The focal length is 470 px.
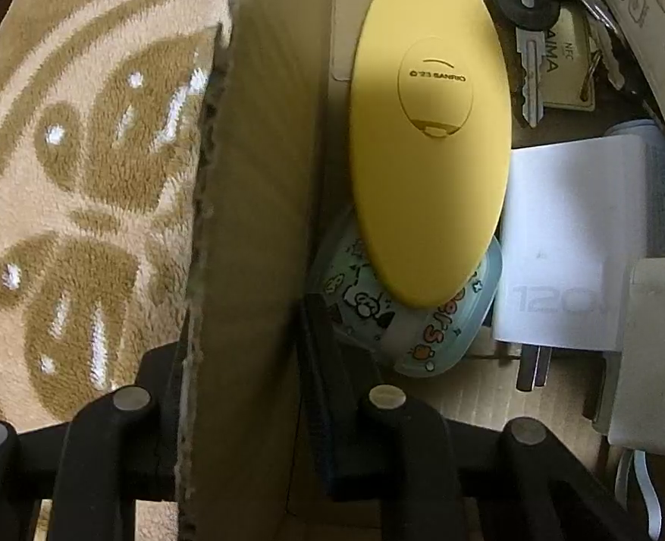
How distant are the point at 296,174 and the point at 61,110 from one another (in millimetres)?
161

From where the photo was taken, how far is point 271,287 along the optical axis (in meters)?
0.102

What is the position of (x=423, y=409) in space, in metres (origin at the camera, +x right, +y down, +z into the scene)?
(0.017, 0.026, 0.083)

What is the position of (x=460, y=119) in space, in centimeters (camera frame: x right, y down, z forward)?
(4.1, -4.5, 13.7)

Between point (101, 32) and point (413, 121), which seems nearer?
point (413, 121)

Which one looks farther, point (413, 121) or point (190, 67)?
point (190, 67)

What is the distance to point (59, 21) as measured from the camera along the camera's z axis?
20.6 centimetres

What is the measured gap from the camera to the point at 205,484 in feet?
0.236

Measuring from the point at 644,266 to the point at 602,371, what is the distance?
56 mm

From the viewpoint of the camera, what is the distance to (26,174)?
0.197 m

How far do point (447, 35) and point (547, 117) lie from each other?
5.0 cm

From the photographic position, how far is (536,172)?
13.3 centimetres

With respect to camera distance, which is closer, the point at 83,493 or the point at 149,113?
the point at 83,493

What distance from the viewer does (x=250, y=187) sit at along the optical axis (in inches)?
3.13

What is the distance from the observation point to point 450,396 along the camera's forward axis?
0.157 metres

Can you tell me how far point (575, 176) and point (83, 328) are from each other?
0.658 feet

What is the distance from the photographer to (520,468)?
6.9 cm

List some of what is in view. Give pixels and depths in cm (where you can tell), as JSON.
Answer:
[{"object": "white charger", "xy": [564, 255], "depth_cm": 12.5}, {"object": "patterned round case", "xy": [428, 329], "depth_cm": 13.5}, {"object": "beige adapter", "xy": [663, 346]}, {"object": "yellow oval case", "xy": [431, 140], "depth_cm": 13.7}, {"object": "open cardboard box", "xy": [261, 72], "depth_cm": 7.8}]
